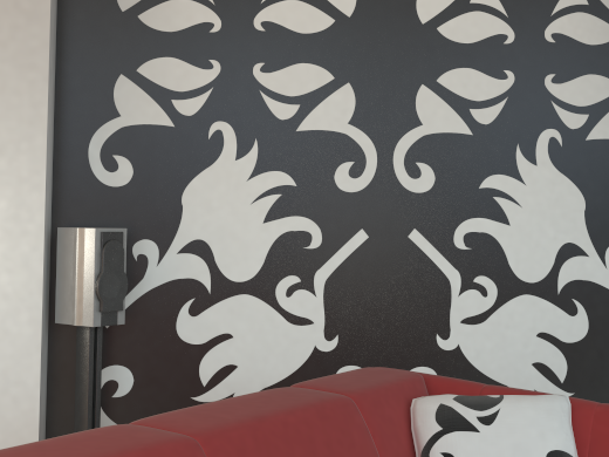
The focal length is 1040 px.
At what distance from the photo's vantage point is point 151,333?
3729 millimetres

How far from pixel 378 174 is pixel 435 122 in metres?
0.29

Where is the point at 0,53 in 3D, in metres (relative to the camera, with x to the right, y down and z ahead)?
(-1.02, -0.59, 3.46)

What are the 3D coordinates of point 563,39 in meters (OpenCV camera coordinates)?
(0.99, -0.72, 3.93)

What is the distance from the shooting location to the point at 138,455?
73.6 inches

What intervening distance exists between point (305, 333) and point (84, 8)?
1416 mm

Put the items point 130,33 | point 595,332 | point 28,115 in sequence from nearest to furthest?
point 28,115
point 130,33
point 595,332

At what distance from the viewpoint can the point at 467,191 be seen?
12.7ft

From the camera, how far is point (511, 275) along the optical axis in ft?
12.8

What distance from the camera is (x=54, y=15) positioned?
11.8 ft

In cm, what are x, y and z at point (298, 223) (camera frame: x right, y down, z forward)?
(-2, -2, 380)

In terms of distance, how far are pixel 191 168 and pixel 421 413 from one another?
4.88 feet

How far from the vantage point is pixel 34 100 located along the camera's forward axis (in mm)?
3472

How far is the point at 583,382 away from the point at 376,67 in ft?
4.64

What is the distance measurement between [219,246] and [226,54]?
70cm

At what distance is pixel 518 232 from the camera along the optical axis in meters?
3.91

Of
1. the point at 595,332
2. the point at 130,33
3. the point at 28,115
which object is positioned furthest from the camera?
the point at 595,332

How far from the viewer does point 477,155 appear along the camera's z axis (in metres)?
3.88

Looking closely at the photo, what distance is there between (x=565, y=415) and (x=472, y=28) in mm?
1772

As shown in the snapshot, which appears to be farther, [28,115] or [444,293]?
[444,293]

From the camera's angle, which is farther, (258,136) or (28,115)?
(258,136)

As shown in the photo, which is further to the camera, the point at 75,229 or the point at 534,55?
the point at 534,55

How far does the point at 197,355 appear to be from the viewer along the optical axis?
148 inches
